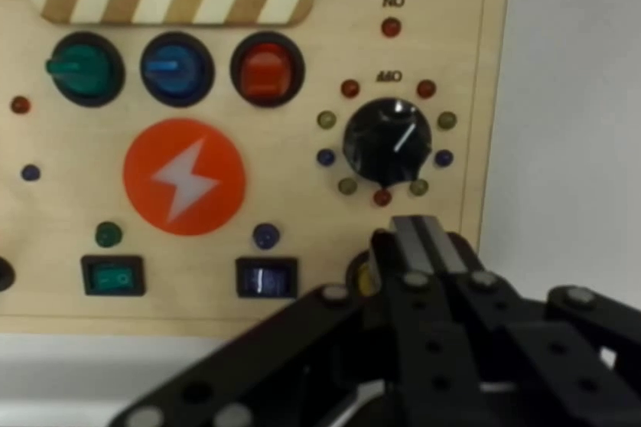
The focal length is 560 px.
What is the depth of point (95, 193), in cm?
18.5
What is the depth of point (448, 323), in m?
0.11
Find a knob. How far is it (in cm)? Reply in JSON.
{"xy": [388, 129], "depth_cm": 15.8}
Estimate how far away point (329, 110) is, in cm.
17.1
